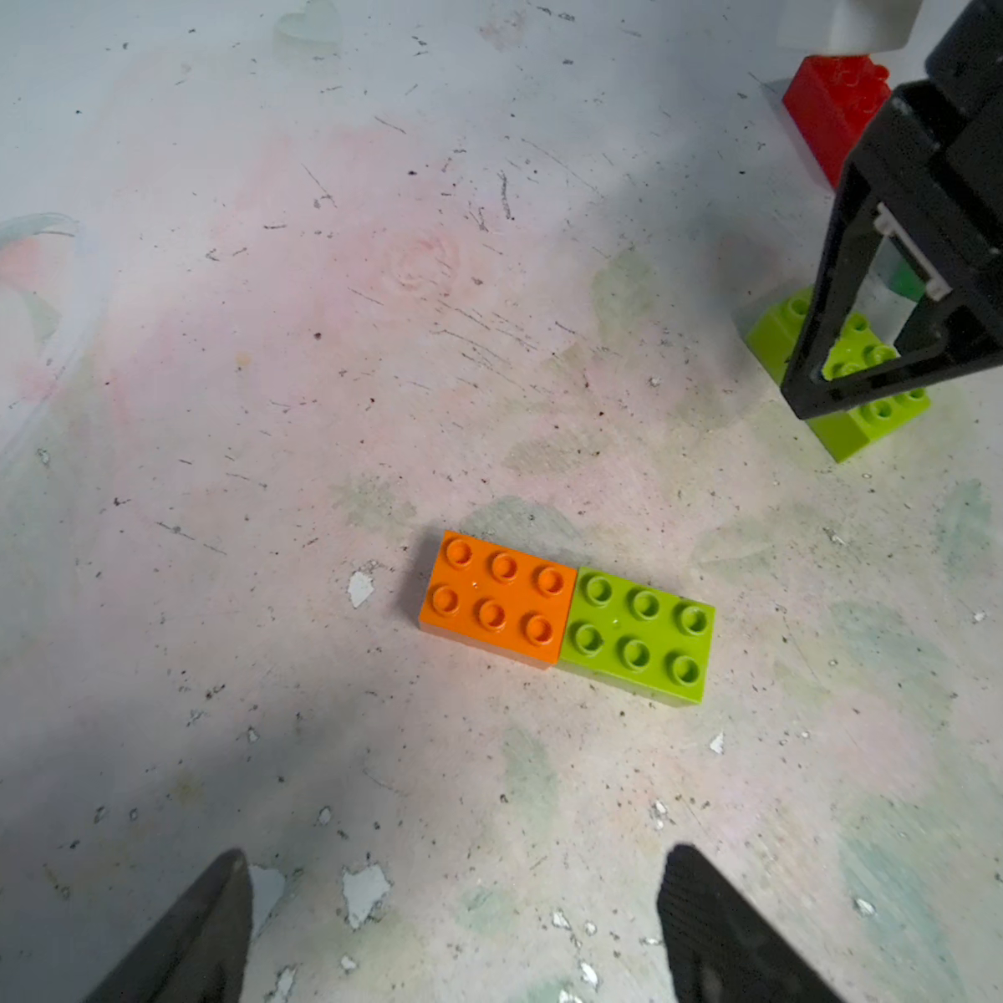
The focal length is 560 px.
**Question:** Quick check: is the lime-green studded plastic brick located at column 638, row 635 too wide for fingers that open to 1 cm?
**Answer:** yes

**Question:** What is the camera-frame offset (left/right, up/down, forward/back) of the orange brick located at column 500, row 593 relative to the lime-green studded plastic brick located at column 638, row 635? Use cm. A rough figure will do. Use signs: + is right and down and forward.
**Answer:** -5, -1, +0

